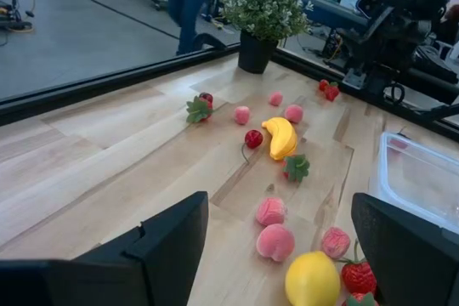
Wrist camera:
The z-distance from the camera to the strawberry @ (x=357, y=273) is 235 millimetres.
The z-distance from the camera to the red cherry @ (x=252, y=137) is 344 millimetres.
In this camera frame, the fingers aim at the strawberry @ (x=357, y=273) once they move down.
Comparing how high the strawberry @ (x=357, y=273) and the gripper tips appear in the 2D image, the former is lower.
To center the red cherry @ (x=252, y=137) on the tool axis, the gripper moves 16 millimetres left and 40 millimetres down.
